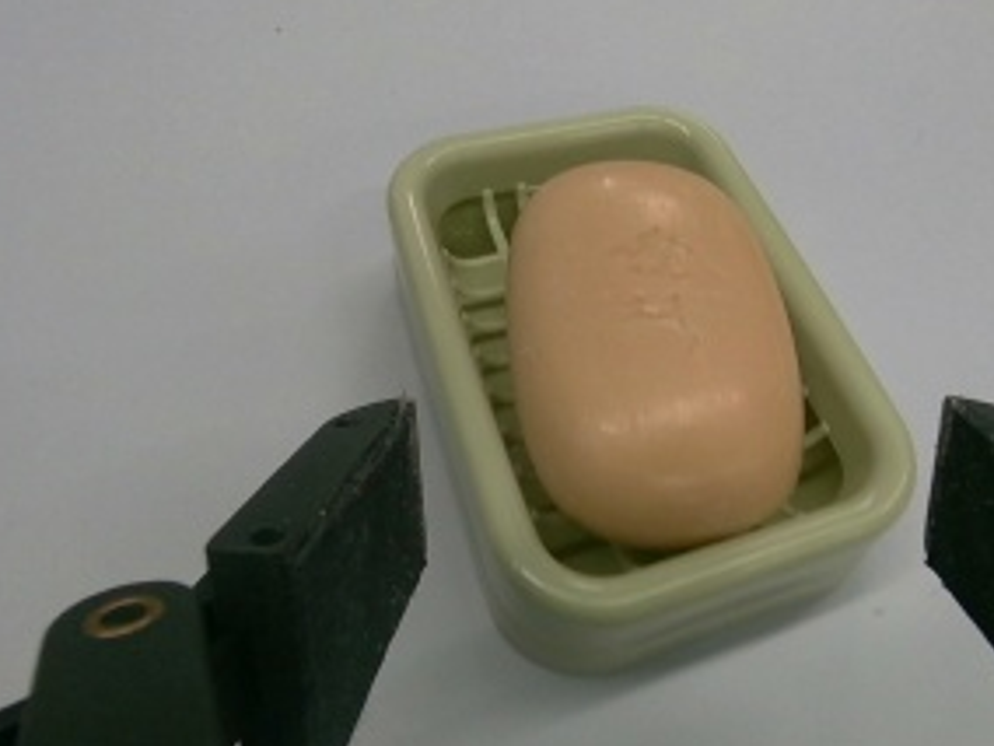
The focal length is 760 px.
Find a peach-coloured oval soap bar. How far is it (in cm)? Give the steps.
Location: (649, 327)
Endpoints: (512, 378), (787, 328)
Size in the image = √((787 - 512)² + (378 - 328)²) = 280 px
True size ≈ 5.4 cm
Distance = focal length × true size / size in the image = 760 × 5.4 / 280 = 14.7 cm
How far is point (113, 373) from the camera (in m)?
0.177
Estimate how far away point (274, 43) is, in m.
0.243
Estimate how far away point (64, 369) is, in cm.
17.7
